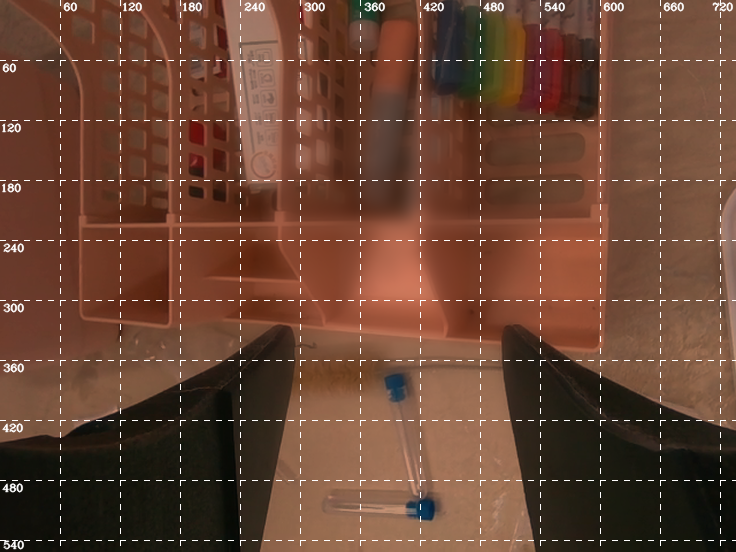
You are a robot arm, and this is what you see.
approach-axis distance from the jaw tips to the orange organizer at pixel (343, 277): 124 millimeters
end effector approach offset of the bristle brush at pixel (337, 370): 93 millimeters
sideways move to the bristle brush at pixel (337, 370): left: 45 millimeters
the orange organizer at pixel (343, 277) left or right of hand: left
